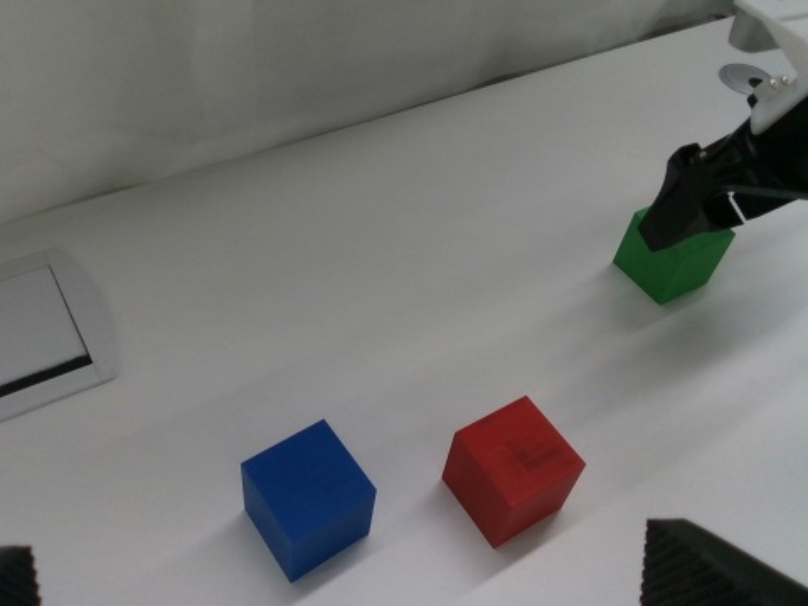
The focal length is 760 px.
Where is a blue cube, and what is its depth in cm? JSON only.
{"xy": [308, 499], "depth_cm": 36.1}
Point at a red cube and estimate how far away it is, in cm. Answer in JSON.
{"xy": [512, 468], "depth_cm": 36.9}
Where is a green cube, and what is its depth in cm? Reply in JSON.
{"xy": [670, 261], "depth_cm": 48.2}
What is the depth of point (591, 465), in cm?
42.8
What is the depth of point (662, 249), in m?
0.481
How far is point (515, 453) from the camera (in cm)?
37.4
